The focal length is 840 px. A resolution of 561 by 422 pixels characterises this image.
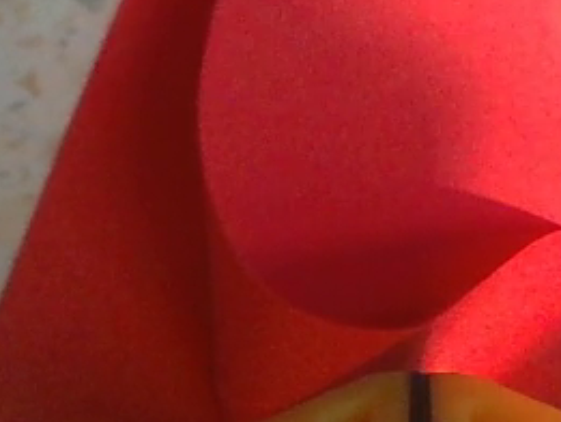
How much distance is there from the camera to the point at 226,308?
0.07 meters

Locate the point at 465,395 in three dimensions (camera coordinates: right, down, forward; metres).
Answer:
(0.018, 0.018, 0.082)

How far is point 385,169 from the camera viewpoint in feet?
0.24

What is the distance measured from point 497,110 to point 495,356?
4.3 cm

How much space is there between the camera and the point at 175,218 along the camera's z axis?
60 millimetres

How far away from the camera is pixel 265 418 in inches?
3.21

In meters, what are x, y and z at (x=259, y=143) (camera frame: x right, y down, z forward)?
(-0.001, -0.005, 0.061)

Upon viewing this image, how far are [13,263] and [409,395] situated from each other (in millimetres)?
44

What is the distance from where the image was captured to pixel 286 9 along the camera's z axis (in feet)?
0.18

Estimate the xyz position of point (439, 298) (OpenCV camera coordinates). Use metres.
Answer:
(0.017, 0.009, 0.091)

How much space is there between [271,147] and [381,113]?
11mm

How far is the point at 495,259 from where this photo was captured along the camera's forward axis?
94 millimetres

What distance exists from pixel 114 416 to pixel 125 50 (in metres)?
0.03

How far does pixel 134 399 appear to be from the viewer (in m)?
0.07

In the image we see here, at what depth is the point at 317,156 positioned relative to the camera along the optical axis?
6.6 centimetres

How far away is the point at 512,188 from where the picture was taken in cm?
8.8

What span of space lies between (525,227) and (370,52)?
0.04 metres
